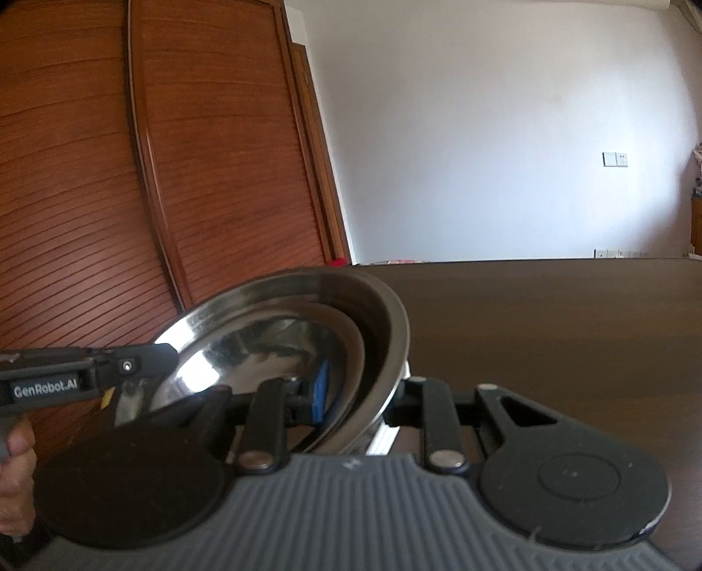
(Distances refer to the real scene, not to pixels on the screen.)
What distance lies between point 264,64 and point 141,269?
0.902 meters

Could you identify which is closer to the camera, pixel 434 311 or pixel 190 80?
pixel 434 311

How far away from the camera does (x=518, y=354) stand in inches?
8.38

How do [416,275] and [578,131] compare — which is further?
[578,131]

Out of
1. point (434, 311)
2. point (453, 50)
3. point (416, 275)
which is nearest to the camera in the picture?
point (434, 311)

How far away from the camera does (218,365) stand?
182 mm

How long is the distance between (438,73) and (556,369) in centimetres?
197.5

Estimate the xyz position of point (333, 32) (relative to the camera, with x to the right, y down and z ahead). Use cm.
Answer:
(-17.1, -181.8, 176.6)

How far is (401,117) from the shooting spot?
72.47 inches

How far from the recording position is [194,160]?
0.845 metres

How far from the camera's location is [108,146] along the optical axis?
62.5 centimetres

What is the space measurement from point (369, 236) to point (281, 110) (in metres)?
1.310

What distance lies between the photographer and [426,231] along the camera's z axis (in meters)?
2.080

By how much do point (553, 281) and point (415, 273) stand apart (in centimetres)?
17.4

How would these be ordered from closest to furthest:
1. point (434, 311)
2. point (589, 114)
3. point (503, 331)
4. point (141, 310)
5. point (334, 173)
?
1. point (503, 331)
2. point (434, 311)
3. point (141, 310)
4. point (589, 114)
5. point (334, 173)

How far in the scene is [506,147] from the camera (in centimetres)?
158.5

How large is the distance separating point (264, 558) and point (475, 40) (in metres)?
2.112

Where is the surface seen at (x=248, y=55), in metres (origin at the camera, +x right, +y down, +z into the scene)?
(-0.415, -0.884, 0.942)

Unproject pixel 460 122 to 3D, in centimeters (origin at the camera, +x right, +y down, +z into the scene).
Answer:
(61.2, -97.7, 166.4)

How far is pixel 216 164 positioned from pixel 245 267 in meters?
0.363

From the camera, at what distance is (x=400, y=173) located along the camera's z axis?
2.010 m

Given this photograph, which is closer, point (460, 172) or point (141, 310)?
point (141, 310)

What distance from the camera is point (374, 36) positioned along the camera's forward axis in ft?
5.416
